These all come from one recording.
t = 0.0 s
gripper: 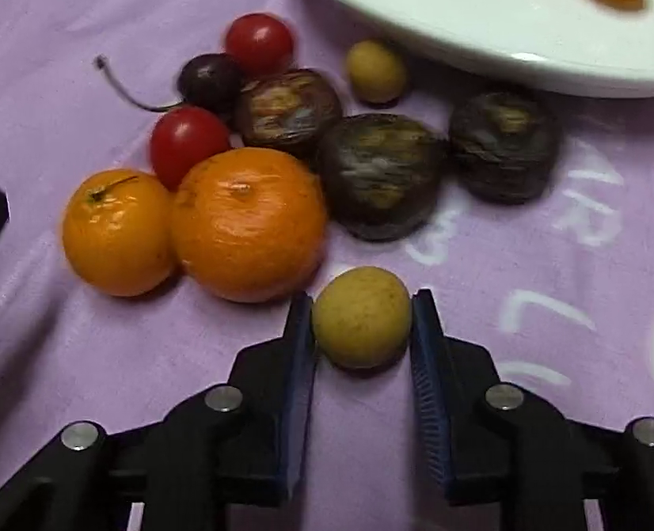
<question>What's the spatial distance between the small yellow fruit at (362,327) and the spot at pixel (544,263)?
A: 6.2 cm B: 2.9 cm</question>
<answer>A</answer>
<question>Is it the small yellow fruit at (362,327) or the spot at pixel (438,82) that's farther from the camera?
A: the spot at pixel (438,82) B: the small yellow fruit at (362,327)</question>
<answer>A</answer>
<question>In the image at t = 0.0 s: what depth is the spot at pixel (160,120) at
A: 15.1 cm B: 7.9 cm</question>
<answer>A</answer>
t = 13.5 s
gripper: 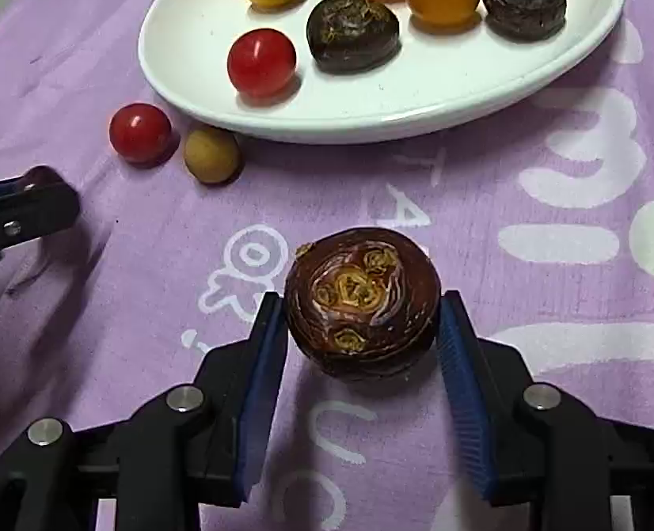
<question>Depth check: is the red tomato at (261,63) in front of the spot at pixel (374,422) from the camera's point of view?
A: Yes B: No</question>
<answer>B</answer>
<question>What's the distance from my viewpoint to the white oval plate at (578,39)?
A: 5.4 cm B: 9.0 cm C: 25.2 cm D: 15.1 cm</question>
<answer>D</answer>
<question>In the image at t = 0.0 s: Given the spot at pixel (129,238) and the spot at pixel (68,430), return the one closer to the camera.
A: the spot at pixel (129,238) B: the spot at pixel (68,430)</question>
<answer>B</answer>
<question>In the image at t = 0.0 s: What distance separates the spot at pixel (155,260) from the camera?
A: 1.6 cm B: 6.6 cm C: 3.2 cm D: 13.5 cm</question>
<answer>D</answer>
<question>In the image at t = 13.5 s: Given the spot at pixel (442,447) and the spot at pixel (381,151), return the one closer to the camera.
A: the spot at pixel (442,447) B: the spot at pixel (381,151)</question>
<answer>A</answer>
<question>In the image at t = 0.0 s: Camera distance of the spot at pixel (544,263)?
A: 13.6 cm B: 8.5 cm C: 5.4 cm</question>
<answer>A</answer>
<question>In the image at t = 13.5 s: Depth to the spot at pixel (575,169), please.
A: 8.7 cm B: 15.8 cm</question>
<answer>B</answer>
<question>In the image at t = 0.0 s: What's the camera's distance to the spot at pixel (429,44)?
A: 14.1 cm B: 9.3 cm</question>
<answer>A</answer>
